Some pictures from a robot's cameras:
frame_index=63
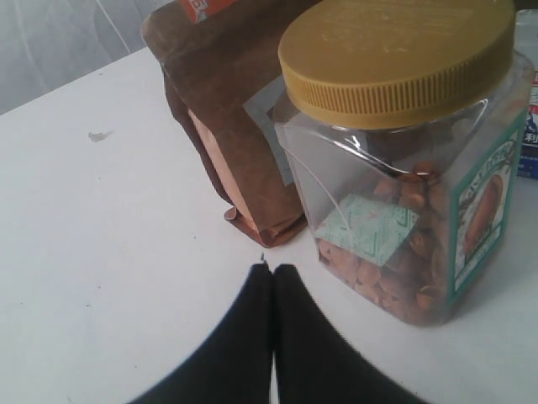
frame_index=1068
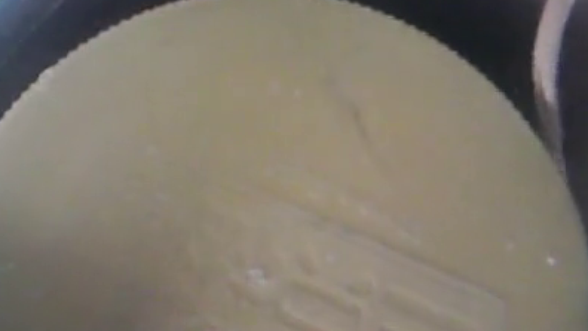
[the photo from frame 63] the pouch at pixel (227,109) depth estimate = 240 millimetres
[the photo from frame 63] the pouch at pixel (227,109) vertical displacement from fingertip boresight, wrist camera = up by 27 millimetres
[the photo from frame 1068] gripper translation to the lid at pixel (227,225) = left by 5 millimetres, up by 23 millimetres, back by 17 millimetres
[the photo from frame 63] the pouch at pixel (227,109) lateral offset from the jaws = left by 26 millimetres
